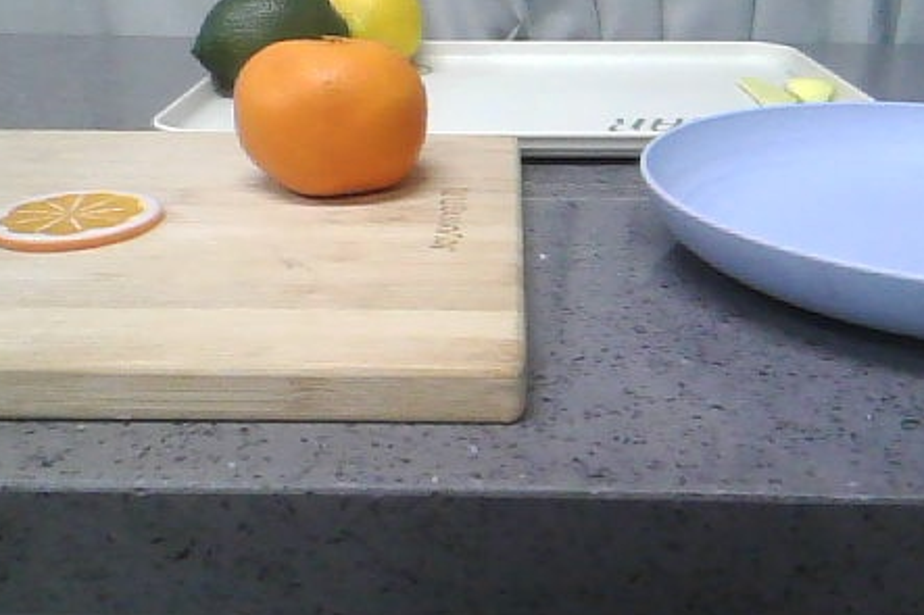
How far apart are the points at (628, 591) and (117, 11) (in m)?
0.759
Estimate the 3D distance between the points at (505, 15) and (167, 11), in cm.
27.6
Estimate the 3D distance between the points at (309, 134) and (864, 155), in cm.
25.5
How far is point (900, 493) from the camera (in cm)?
24.5
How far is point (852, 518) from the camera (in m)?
0.247
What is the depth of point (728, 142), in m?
0.451
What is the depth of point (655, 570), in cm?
25.2
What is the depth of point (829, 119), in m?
0.471
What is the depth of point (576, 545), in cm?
25.0
